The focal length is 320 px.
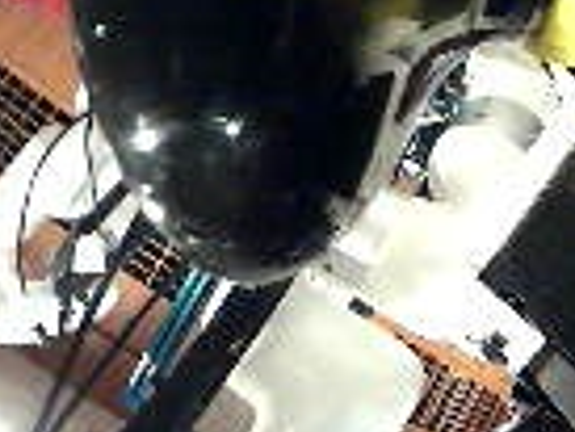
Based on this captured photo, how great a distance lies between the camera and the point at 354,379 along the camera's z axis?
0.599ft

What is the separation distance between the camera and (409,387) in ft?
0.59

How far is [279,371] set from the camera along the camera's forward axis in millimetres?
194

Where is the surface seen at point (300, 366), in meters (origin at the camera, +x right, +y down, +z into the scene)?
(0.006, 0.097, 0.192)

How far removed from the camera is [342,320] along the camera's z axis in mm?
203

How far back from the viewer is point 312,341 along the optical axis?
0.20 metres

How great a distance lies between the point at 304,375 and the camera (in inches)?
7.43

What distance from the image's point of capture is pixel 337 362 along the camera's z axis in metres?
0.19

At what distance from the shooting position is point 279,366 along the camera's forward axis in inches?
7.68

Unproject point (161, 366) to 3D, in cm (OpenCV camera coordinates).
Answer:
(-28.4, 31.1, 63.0)

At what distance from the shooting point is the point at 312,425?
6.83 inches

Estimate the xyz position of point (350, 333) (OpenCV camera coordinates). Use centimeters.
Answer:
(4.0, 7.7, 19.8)
